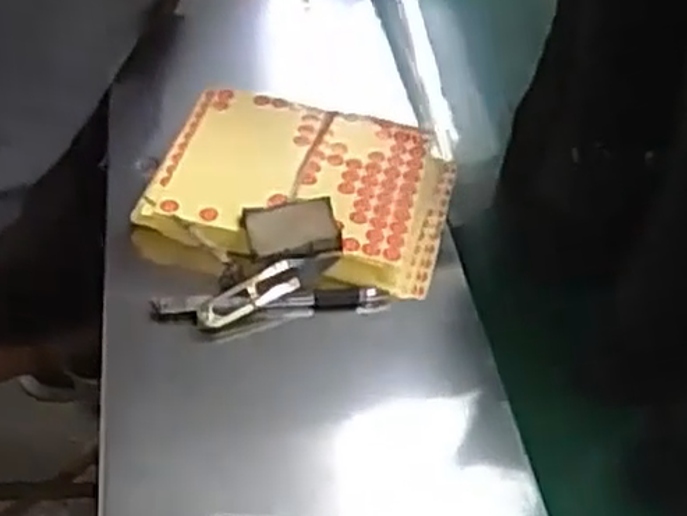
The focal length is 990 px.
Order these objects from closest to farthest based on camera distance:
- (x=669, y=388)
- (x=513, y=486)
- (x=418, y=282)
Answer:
1. (x=669, y=388)
2. (x=418, y=282)
3. (x=513, y=486)

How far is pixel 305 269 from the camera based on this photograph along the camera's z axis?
0.649 m

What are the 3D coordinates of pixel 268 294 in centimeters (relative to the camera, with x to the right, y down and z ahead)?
(-4.8, 2.3, 62.2)

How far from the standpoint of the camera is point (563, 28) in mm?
772

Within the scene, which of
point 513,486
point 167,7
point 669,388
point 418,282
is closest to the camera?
point 669,388

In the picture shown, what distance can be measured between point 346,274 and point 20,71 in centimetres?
29.4

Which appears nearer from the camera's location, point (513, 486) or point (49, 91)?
point (49, 91)

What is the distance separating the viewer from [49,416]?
4.789ft

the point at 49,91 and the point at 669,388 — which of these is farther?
the point at 49,91

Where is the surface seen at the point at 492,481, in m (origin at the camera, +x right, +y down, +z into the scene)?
(0.138, 0.209, 0.927)

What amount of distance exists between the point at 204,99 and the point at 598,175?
29.1cm

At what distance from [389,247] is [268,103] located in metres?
0.161

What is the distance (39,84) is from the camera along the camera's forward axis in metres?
0.728

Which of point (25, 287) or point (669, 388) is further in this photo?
point (25, 287)

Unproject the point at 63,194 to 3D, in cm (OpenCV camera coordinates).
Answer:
(-26.7, -6.1, 92.3)

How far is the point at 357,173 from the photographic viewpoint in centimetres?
71.4

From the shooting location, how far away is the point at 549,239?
2.251 feet

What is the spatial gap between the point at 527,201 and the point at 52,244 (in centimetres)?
48.7

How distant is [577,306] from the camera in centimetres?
64.2

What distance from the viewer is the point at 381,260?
2.154 feet

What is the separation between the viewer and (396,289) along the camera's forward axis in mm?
657

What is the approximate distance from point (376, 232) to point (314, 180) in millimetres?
61

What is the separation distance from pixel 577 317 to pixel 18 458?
3.644ft
